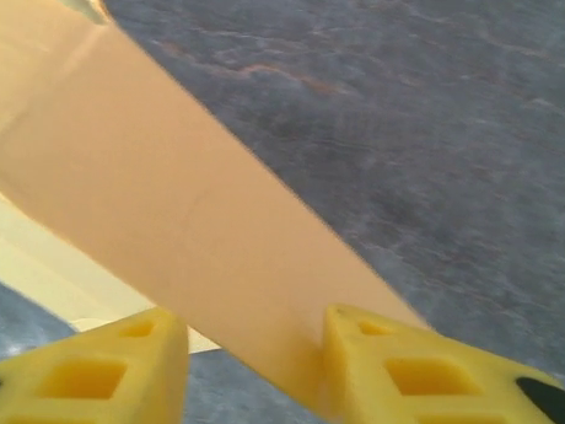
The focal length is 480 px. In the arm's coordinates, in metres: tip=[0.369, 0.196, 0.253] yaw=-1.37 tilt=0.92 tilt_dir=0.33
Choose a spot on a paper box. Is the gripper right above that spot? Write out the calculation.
Paper box: pixel (46, 140)
Going straight down, the gripper lands at: (256, 326)
Offset right in the image ≈ -0.029 m
Offset up in the image ≈ 0.026 m
Image right, in the arm's axes = (cos(yaw), sin(yaw)) = (cos(-1.37), sin(-1.37)) = (0.199, -0.980)
Image up, in the arm's axes = (-sin(yaw), cos(yaw)) = (0.980, 0.199)
Move = offset right × image right + offset up × image up = -0.029 × (0.199, -0.980) + 0.026 × (0.980, 0.199) = (0.020, 0.034) m
New position = tip + move = (0.369, 0.196) + (0.020, 0.034) = (0.389, 0.230) m
Length of the move = √(0.020² + 0.034²) = 0.039 m
Lined up (within 0.02 m)? 0.039 ≥ 0.02, so no
